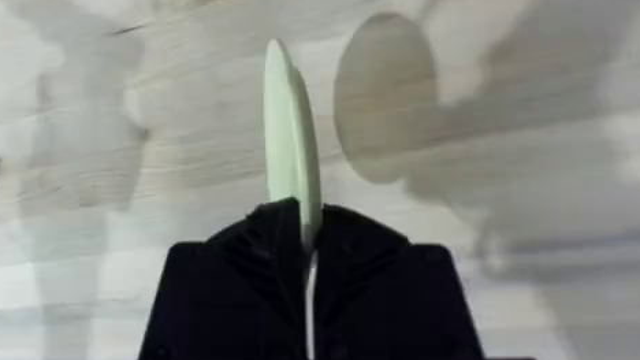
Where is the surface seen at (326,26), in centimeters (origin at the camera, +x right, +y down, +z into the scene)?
(0.4, -10.8, 35.2)

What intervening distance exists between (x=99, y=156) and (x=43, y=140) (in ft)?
0.197

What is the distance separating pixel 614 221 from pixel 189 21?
13.12 inches

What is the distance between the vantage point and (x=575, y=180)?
0.337 metres

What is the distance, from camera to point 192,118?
399 millimetres

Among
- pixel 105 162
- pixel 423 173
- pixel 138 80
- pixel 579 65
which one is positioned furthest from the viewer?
pixel 105 162

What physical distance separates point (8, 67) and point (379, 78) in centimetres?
32.9

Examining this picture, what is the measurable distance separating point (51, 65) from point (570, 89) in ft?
1.328

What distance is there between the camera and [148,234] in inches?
17.37

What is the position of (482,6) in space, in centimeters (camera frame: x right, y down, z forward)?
(10.4, -11.2, 32.4)

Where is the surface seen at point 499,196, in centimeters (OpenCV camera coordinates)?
(12.5, 1.1, 35.3)

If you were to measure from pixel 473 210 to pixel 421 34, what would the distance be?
5.03 inches

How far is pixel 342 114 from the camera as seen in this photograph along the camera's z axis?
0.367 meters

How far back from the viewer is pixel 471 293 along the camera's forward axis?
14.86 inches

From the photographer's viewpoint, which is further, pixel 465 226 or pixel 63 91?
pixel 63 91

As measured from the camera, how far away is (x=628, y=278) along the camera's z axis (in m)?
0.346

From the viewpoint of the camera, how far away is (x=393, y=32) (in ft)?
1.124

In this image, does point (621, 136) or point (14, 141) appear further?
point (14, 141)

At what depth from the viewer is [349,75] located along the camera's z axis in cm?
35.8

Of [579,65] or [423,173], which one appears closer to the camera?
[579,65]

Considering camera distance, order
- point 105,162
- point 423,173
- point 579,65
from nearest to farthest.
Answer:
point 579,65
point 423,173
point 105,162

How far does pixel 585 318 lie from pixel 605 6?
211 mm

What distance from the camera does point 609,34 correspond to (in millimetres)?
310
